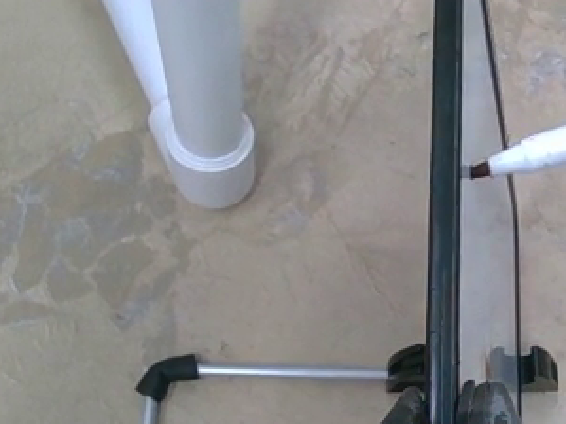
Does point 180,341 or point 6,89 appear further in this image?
point 6,89

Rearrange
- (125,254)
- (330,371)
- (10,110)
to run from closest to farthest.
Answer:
(330,371)
(125,254)
(10,110)

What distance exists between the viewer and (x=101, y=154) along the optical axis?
38.9cm

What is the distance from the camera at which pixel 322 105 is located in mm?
401

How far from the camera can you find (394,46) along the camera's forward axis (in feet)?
1.361

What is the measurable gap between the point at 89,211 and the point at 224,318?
0.074 metres

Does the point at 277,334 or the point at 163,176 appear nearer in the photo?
the point at 277,334

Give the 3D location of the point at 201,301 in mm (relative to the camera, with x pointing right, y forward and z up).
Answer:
(-32, 362, -38)

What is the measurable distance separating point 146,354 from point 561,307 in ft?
0.593

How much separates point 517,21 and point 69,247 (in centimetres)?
24.4

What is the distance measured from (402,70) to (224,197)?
11.5 centimetres

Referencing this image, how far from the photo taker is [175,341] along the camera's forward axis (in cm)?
35.5

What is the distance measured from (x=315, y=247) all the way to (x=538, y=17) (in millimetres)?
178

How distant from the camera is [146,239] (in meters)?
0.373

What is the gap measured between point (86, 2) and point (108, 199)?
10.2 cm

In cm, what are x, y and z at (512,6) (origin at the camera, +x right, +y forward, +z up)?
(12.1, 42.7, 11.1)

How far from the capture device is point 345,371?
1.134ft

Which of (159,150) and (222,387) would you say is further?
(159,150)

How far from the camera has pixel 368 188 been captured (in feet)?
1.258

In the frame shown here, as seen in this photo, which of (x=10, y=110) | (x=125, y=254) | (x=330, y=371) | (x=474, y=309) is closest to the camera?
(x=474, y=309)

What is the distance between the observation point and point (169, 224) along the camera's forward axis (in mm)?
376

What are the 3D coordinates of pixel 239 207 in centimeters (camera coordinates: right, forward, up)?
(-1.7, 38.0, 0.2)

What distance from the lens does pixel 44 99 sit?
400 millimetres
